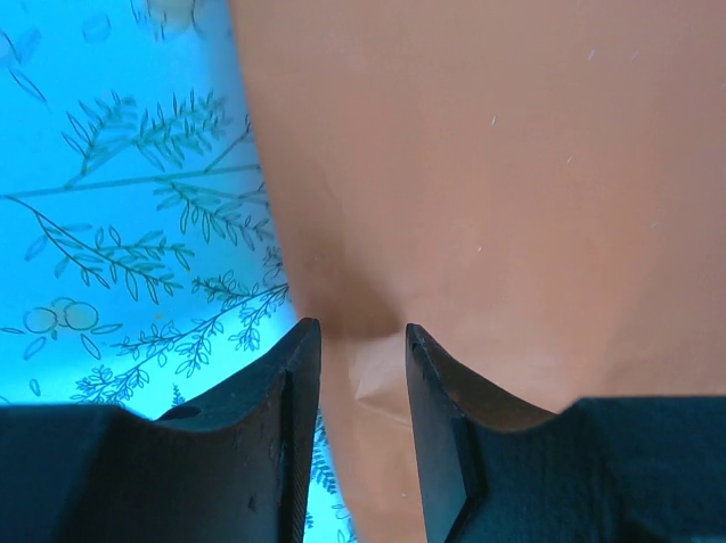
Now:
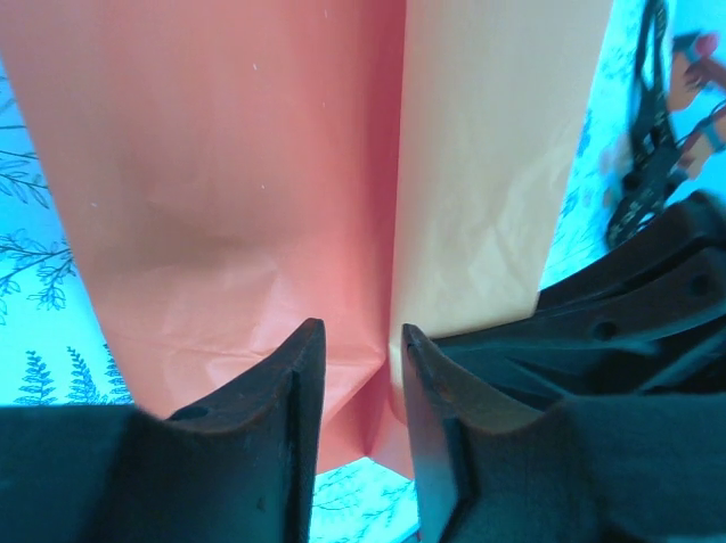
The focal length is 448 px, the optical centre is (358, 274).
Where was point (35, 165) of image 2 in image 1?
[248, 207]
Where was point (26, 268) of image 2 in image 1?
[230, 309]
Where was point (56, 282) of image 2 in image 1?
[254, 324]
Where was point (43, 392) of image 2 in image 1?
hidden
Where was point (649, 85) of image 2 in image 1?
out of view
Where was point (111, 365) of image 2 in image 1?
hidden
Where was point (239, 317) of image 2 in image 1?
hidden
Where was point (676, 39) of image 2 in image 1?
out of view
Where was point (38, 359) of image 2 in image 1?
hidden
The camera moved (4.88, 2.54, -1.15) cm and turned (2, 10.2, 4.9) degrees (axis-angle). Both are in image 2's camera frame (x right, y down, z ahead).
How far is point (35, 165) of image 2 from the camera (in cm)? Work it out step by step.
Same point in image 1: (248, 207)
Lens distortion: small
With the camera's turn undone = (248, 207) rotated by (-2, -10.2, -4.9) degrees = (154, 233)
Parallax in x = 154 - 35 = 119 px
Pixels from centre = 154 - 358 = -204 px
Depth = (focal length × move right - pixels from centre × move ahead) / parallax = (448 × 4.88 - (-204) × (-1.15)) / 119 = (2186.24 - 234.6) / 119 = 1951.64 / 119 = 16.4 cm
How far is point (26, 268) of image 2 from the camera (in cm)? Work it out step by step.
Same point in image 1: (230, 309)
Lens distortion: small
With the camera's turn undone = (230, 309) rotated by (-2, -10.2, -4.9) degrees = (142, 343)
Parallax in x = 142 - 26 = 116 px
Pixels from centre = 142 - 358 = -216 px
Depth = (focal length × move right - pixels from centre × move ahead) / parallax = (448 × 4.88 - (-216) × (-1.15)) / 116 = (2186.24 - 248.4) / 116 = 1937.84 / 116 = 16.7 cm
